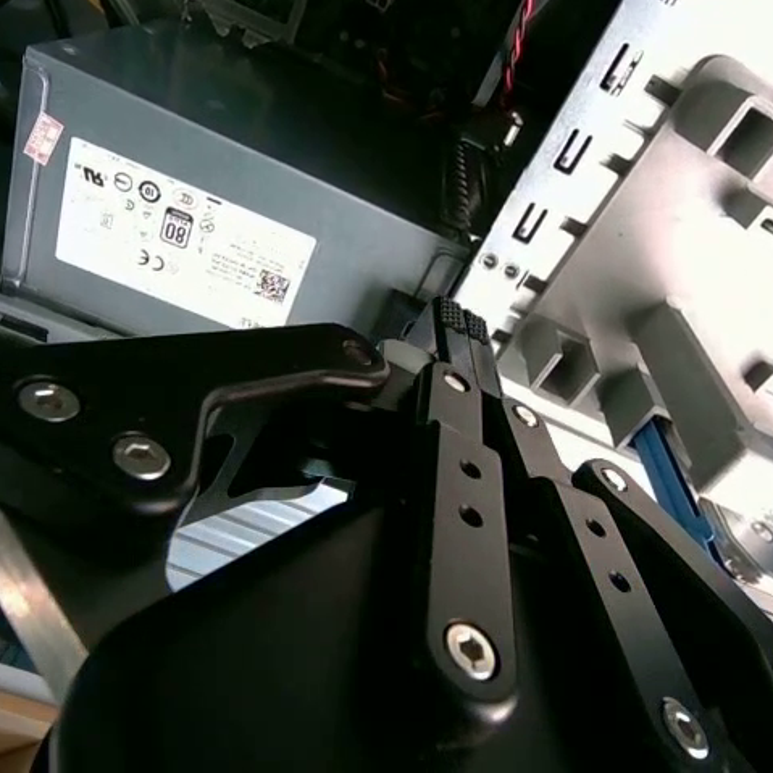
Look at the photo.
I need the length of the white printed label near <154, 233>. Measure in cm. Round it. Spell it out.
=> Eight centimetres.
